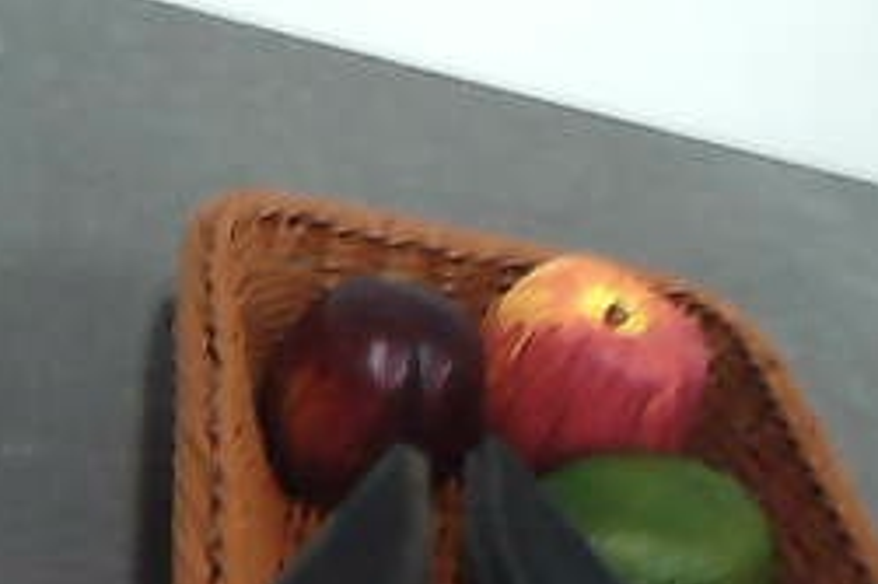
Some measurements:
Q1. Depth-wise, which is further back, the basket at pixel (x=222, y=428) or the red apple at pixel (x=596, y=358)?
a) the basket
b) the red apple
A1. b)

Q2. the depth at the green fruit at pixel (x=669, y=540)?
a) 41.1 cm
b) 28.1 cm
A2. a)

Q3. Give the depth of the dark purple fruit at pixel (x=372, y=372) relative to the camera.
a) 43.2 cm
b) 10.3 cm
c) 88.4 cm
d) 21.1 cm
A3. a)

Q4. will need to grip the red apple at pixel (x=596, y=358), how wide is it
a) 6.8 cm
b) 3.1 cm
A4. a)

